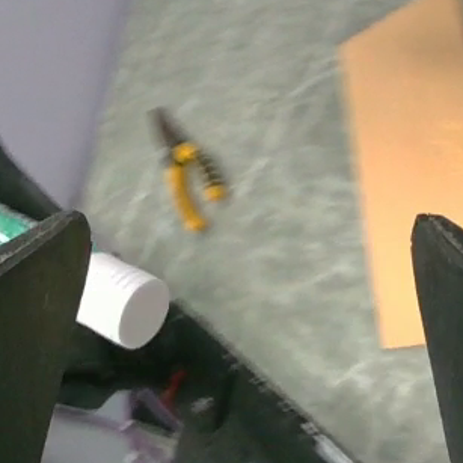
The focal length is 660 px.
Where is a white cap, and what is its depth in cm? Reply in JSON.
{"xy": [125, 300], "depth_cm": 16.6}
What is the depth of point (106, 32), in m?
0.798
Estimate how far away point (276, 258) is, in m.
0.519
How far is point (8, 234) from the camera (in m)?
0.190
